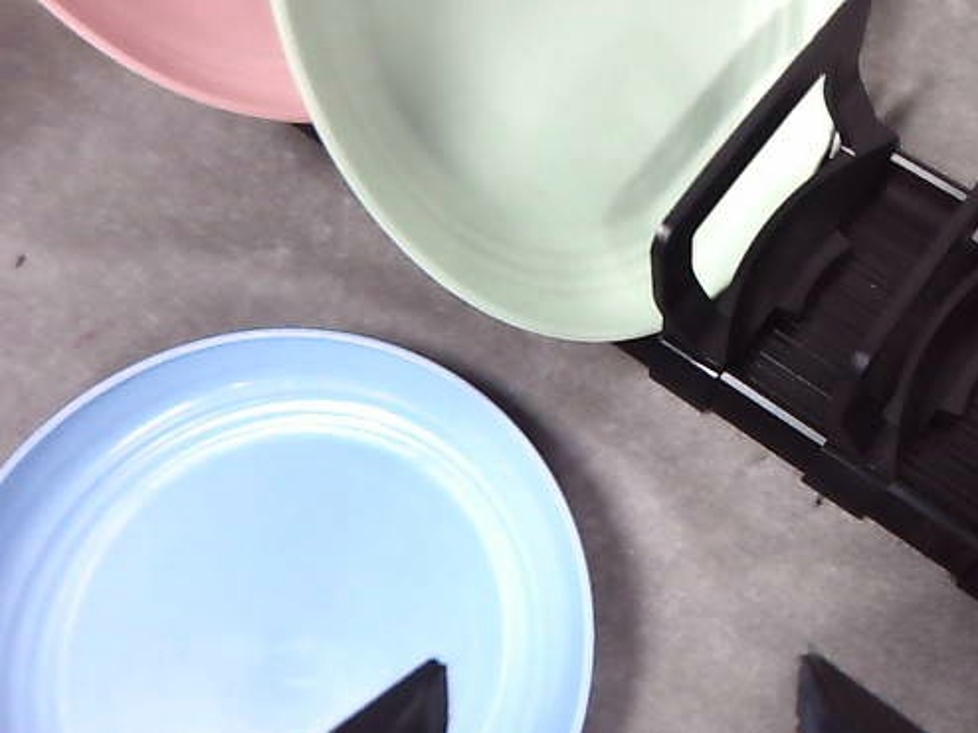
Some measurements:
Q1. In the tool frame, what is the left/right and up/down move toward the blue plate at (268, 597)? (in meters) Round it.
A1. left by 0.11 m / down by 0.07 m

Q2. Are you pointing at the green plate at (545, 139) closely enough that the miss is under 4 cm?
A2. nope

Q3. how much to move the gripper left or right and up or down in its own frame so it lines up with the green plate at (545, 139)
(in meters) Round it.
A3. left by 0.02 m / up by 0.07 m

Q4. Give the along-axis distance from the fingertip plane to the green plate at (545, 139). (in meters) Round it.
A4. 0.19 m

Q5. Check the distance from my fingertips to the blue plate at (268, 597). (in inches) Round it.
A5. 8 in

